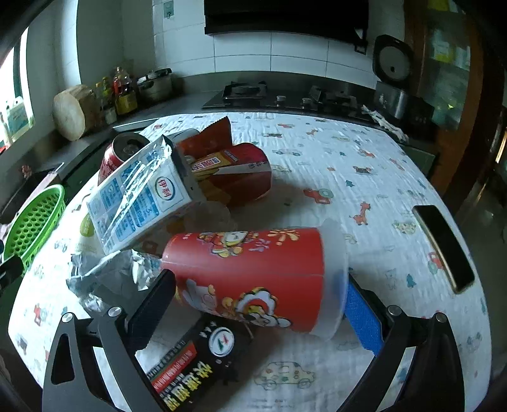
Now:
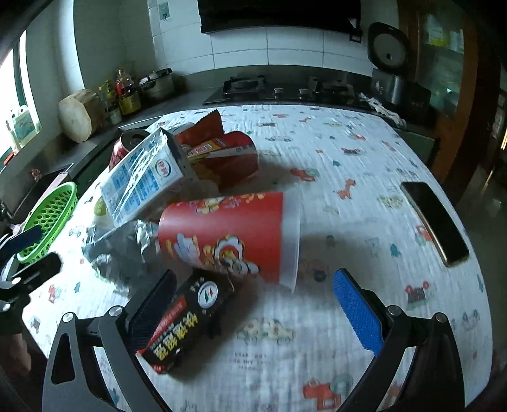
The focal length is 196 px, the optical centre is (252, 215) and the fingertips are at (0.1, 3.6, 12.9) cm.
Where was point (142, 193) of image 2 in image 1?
[138, 218]
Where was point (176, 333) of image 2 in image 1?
[187, 384]
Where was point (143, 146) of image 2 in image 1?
[139, 158]
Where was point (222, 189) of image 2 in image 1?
[232, 208]
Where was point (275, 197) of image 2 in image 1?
[310, 236]
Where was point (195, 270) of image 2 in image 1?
[205, 314]
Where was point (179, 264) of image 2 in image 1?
[187, 309]
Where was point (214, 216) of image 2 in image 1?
[237, 261]
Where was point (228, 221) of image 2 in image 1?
[255, 268]
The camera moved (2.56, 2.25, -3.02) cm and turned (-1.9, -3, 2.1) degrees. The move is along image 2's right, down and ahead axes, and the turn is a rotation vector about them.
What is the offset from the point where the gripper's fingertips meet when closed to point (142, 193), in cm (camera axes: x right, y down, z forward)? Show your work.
Match in image 1: (138, 218)
Lens distortion: too large to triangulate
Estimated depth: about 17.3 cm
Right of the camera: about -11.1 cm
Down from the camera: about -2.2 cm
Offset = (right, down, depth) - fingertips = (-11.1, -2.2, 17.3) - (0.1, 3.6, 12.9) = (-11.2, -5.8, 4.4) cm
Between the fingers? no
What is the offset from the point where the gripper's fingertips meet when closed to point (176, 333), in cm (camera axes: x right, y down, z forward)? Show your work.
Match in image 1: (187, 384)
Lens distortion: too large to triangulate
Estimated depth: about 13.2 cm
Right of the camera: about -6.4 cm
Down from the camera: about 9.8 cm
Offset = (right, down, depth) - fingertips = (-6.4, 9.8, 13.2) - (0.1, 3.6, 12.9) = (-6.5, 6.2, 0.3) cm
Between the fingers? no
